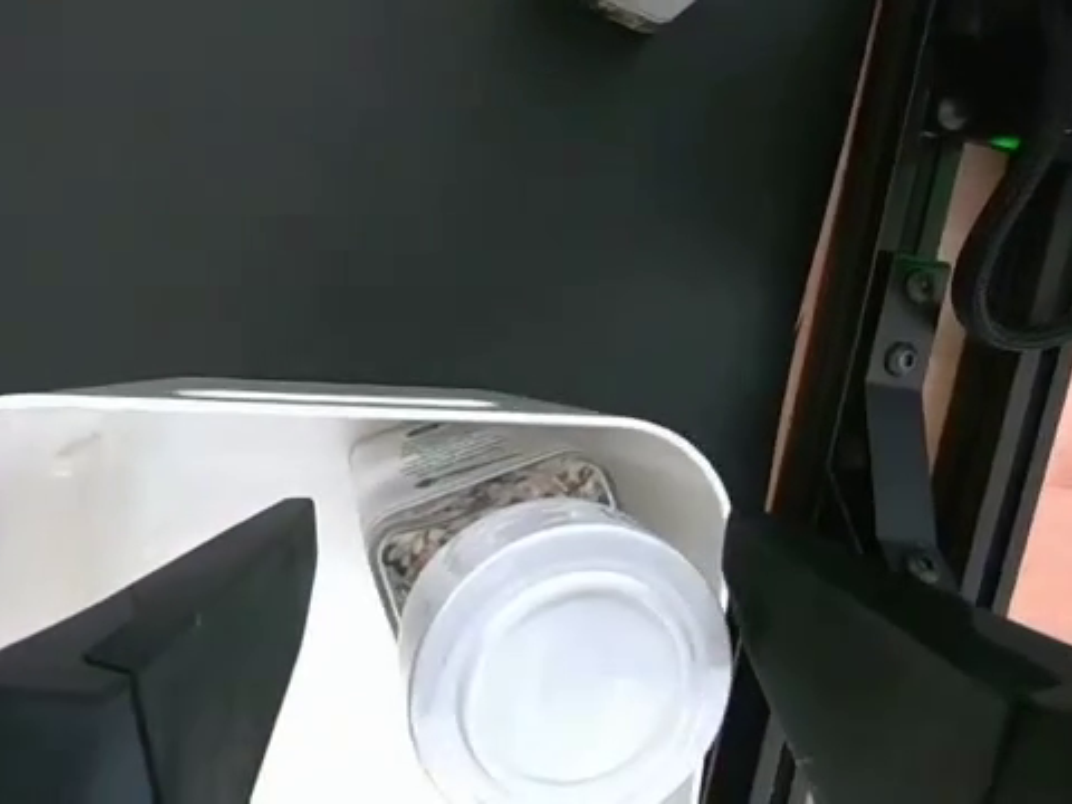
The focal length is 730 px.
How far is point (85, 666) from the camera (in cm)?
5.8
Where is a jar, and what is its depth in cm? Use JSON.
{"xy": [557, 637], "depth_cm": 9.1}
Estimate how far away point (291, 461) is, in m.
0.194
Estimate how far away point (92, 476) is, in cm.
17.8
